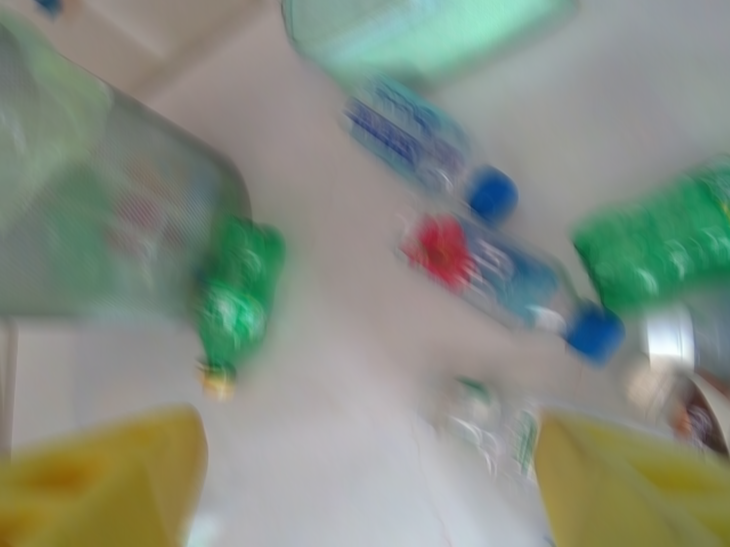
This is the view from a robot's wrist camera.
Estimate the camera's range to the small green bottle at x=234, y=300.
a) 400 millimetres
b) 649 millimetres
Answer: a)
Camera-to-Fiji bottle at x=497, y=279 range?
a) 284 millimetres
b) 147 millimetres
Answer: a)
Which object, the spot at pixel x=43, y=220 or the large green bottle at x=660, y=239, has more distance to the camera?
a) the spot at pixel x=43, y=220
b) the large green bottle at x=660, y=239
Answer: a)
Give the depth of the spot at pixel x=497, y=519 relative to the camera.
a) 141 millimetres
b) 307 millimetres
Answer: b)
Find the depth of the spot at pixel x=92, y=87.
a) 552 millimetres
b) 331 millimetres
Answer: b)
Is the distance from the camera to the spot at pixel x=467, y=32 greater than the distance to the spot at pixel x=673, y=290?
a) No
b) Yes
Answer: b)
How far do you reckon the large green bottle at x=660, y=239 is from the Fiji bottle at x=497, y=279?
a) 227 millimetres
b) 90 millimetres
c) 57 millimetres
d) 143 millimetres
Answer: b)
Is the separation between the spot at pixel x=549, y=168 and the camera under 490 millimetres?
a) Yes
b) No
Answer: a)
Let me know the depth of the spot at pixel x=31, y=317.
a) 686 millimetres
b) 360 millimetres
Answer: b)
